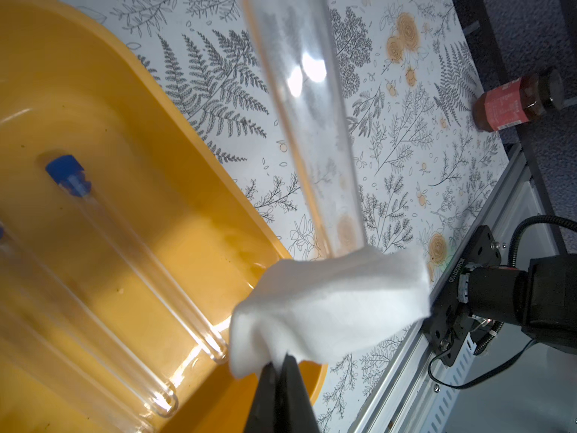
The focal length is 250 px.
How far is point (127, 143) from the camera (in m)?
0.167
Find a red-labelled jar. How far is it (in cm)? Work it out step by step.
Position in the image: (521, 100)
Opposite edges: (510, 82), (526, 121)
Apparent span = √((526 - 510)² + (121 - 82)²) = 42 px
True span ≈ 5.6 cm
Depth = focal length × true span / apparent span = 250 × 5.6 / 42 = 33.3 cm
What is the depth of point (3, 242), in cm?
13.5
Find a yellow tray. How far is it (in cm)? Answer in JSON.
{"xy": [29, 83], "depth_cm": 13.3}
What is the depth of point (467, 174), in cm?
37.7
